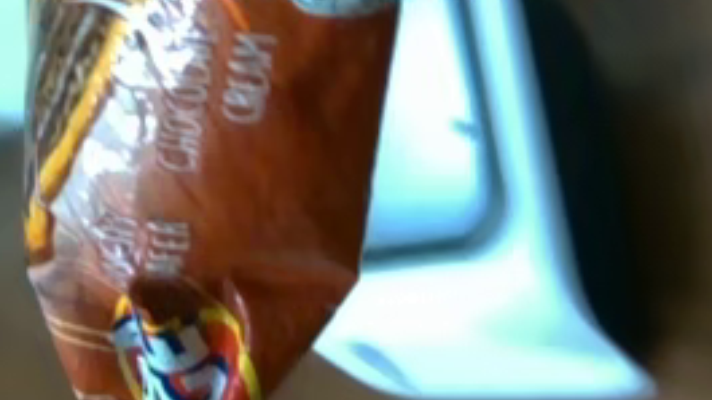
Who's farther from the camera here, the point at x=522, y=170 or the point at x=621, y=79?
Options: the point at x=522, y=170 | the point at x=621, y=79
the point at x=621, y=79
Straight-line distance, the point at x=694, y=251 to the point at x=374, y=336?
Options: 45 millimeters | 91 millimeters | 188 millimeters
91 millimeters
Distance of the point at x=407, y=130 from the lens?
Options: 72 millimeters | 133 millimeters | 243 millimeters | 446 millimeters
243 millimeters
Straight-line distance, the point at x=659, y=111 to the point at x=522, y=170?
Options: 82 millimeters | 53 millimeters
82 millimeters
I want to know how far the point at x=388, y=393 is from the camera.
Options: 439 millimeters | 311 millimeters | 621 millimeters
311 millimeters
